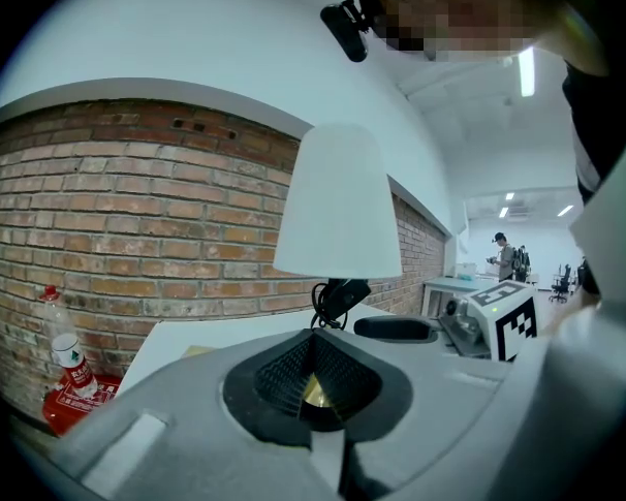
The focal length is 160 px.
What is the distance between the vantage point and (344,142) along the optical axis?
0.486 feet

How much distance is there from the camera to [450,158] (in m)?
2.001

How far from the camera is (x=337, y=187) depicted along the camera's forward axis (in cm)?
14.5

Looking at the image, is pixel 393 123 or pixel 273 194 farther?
pixel 393 123

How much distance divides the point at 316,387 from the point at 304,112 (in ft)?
2.420

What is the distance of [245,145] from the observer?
47.3cm

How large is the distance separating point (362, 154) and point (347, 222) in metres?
0.082

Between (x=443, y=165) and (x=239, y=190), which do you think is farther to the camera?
(x=443, y=165)

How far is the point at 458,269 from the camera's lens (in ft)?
5.815

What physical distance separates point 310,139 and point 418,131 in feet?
6.372

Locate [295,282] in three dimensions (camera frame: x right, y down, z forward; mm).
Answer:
(-67, 125, 596)

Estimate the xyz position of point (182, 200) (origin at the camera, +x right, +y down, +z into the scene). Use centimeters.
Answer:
(-38.8, -14.8, 37.6)

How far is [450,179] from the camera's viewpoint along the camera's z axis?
2.023 m

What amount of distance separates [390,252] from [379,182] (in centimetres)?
7.7

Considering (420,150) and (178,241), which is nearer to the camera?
(178,241)

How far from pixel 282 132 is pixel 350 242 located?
648mm

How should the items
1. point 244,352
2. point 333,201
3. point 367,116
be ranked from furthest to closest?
1. point 367,116
2. point 333,201
3. point 244,352

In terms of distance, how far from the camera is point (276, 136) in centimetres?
53.6

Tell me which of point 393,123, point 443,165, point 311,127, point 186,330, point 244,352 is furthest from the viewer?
point 443,165

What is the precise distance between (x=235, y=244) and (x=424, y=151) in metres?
1.894

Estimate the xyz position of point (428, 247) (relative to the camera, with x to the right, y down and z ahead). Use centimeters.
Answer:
(131.5, -4.0, 153.7)

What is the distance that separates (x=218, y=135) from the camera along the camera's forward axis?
16.45 inches

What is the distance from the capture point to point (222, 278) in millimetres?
447
